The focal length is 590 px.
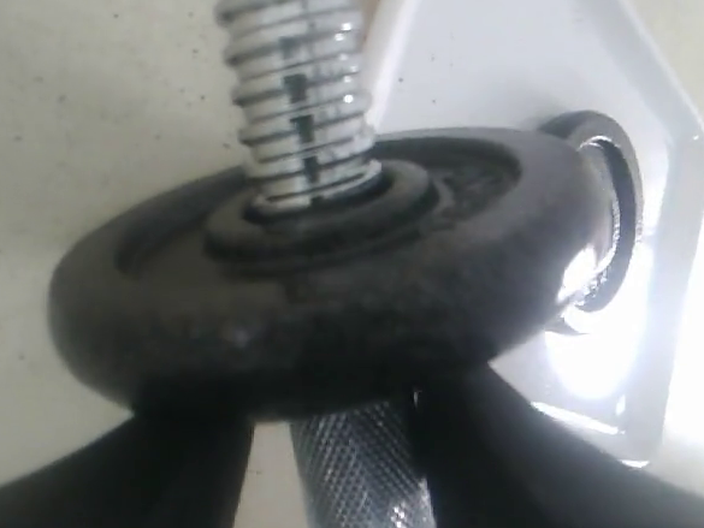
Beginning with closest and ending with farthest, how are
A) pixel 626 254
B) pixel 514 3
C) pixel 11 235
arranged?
pixel 11 235 → pixel 514 3 → pixel 626 254

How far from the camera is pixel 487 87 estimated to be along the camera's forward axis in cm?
20.2

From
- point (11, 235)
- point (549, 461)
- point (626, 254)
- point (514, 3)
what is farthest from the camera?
point (626, 254)

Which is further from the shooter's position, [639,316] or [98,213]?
[639,316]

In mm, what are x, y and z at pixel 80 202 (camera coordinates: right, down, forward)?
(-55, -13, 121)

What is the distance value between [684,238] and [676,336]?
52 mm

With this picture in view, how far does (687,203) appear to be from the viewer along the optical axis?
31.8 cm

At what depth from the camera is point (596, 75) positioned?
0.248 m

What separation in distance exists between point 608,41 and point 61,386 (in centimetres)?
24.4

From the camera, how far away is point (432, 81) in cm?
18.4

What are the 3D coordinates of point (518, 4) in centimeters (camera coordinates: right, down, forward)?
(5.9, -9.3, 21.0)

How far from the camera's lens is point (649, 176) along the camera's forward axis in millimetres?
288

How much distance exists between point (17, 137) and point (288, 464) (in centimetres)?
10.2

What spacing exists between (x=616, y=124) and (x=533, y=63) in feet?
0.164

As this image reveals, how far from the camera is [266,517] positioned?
15.7 centimetres

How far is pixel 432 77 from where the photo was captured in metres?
0.184

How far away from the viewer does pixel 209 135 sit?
0.137 m

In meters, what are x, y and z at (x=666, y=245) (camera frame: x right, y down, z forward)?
(0.160, -0.009, 0.305)

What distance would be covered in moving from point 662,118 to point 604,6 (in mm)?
74

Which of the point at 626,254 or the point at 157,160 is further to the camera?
the point at 626,254

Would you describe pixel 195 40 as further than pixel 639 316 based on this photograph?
No

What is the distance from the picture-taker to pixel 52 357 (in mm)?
120

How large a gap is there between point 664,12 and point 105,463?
0.315m
